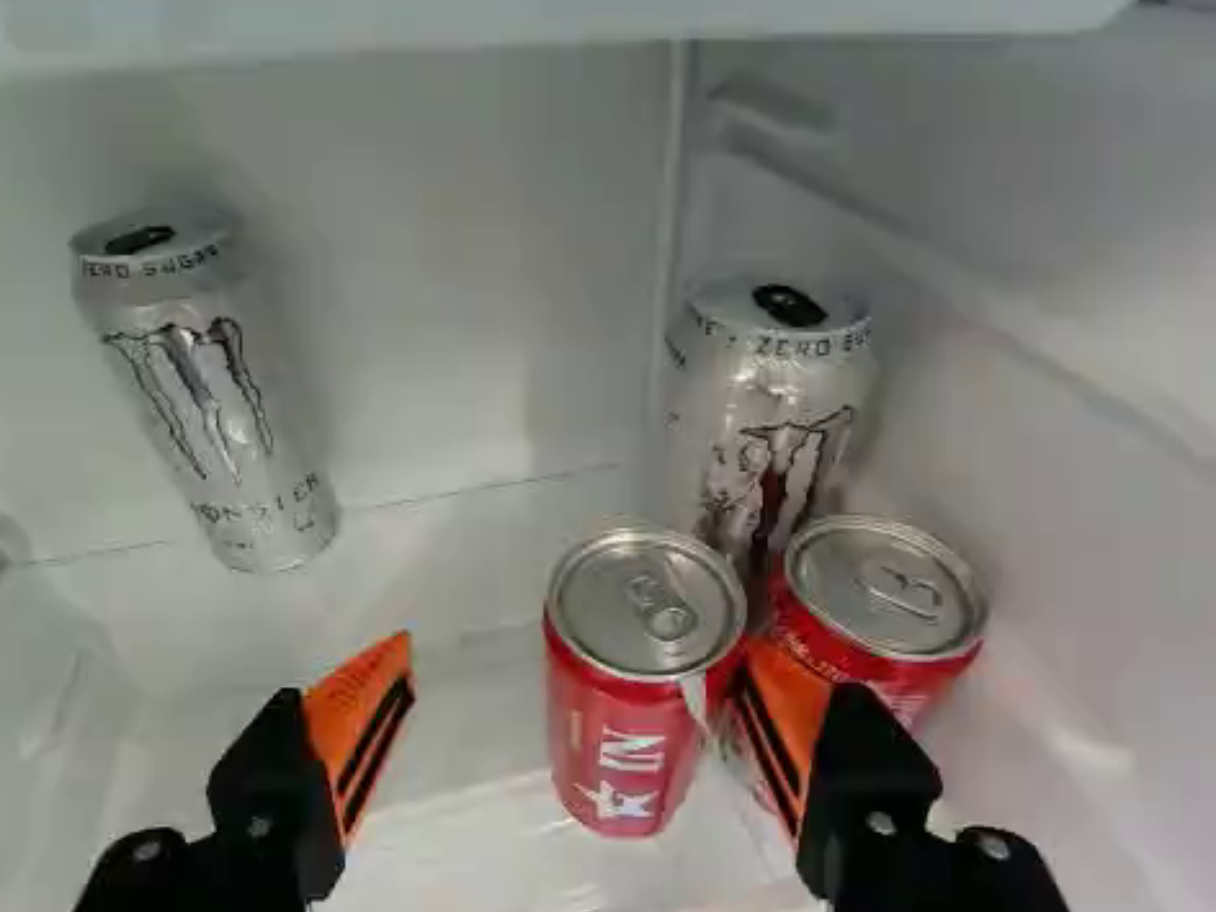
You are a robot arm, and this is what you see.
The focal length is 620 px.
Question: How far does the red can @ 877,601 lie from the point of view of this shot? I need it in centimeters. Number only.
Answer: 17.2

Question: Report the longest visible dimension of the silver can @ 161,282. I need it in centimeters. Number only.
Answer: 15.9

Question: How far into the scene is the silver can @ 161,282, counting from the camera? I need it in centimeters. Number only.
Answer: 21.3

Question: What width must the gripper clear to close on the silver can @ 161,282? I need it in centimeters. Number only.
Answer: 5.2

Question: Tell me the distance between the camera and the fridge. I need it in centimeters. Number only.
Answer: 13.7

